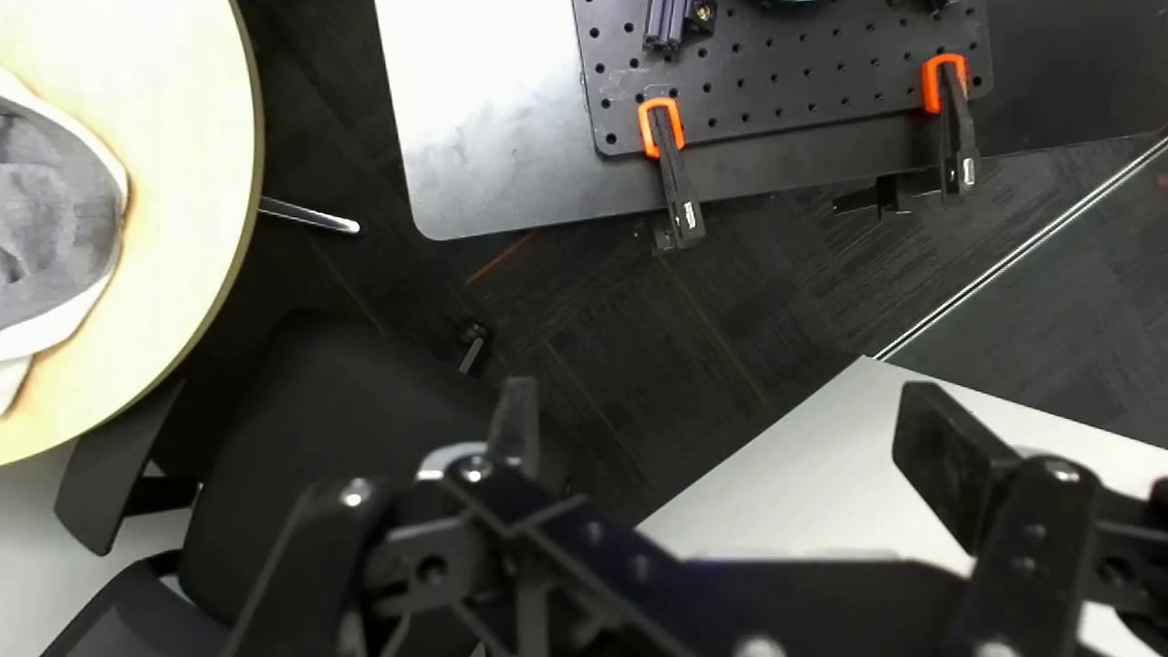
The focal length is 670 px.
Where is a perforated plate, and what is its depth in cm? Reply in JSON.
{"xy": [797, 67], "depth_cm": 48.6}
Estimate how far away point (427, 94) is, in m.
0.481
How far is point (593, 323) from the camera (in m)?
1.398
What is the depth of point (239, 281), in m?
1.363
